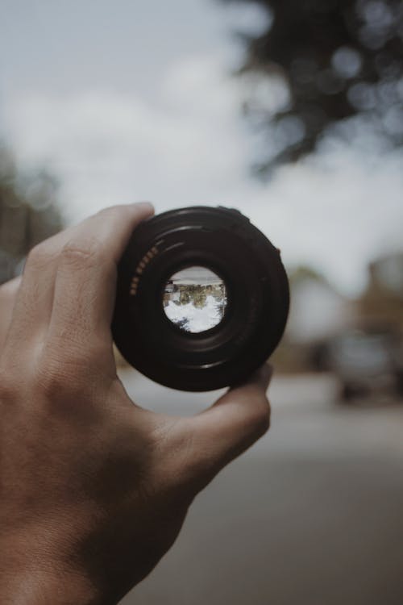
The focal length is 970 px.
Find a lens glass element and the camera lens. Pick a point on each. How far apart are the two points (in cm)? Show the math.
Lens glass element: pixel (195, 299), depth ≈ 36.1 cm
Camera lens: pixel (199, 298), depth ≈ 36.1 cm
Difference across the image ≈ 0.2 cm
Depth difference = 36.1 − 36.1 = 0.0 cm
Total distance = √(difference across the image² + depth difference²) = √(0.2² + 0.0²) = 0.2 cm
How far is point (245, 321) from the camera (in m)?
0.355
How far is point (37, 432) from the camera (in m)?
0.299
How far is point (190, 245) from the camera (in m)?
0.355
